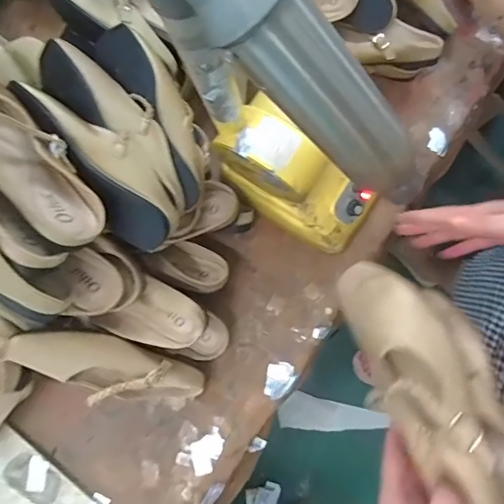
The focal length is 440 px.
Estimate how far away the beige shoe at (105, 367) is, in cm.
50.9
